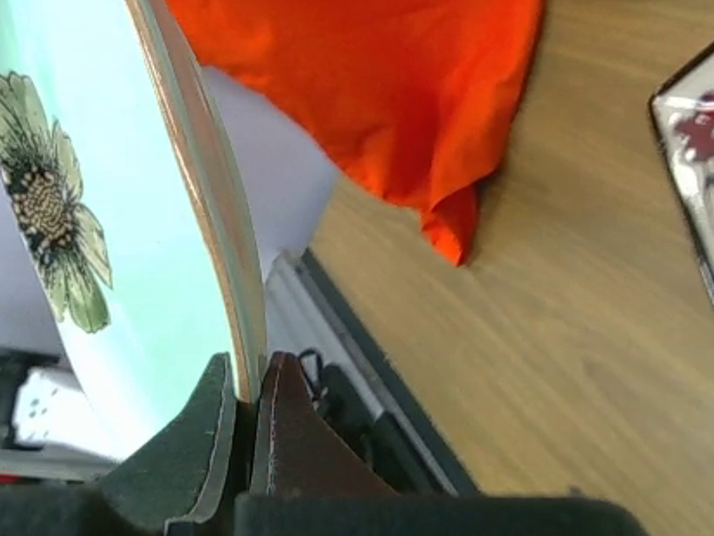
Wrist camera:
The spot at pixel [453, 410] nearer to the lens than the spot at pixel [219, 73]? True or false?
True
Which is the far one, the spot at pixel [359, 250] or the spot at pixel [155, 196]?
The spot at pixel [359, 250]
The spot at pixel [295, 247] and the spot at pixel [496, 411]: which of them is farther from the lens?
The spot at pixel [295, 247]
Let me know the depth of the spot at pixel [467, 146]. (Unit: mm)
470 millimetres
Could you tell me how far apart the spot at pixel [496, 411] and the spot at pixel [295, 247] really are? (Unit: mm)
386 millimetres
